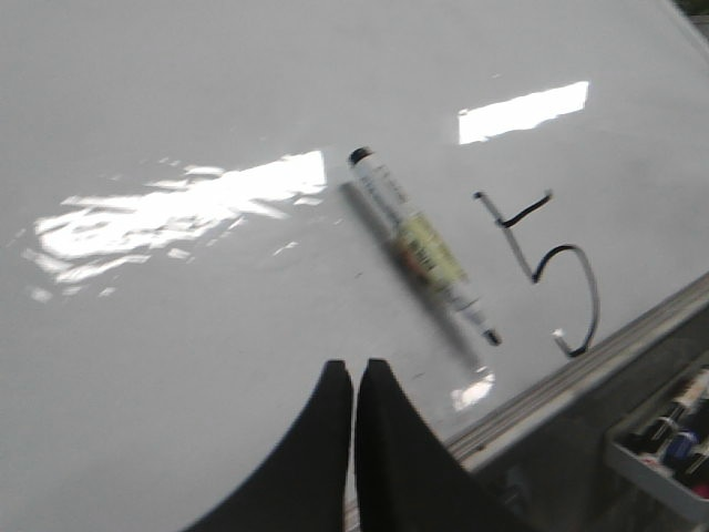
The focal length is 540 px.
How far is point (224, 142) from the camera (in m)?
0.296
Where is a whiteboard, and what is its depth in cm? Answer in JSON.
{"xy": [193, 259], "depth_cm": 26.0}
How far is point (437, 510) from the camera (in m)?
0.065
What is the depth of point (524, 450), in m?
0.283
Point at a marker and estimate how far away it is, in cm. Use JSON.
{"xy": [427, 255], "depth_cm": 28.8}
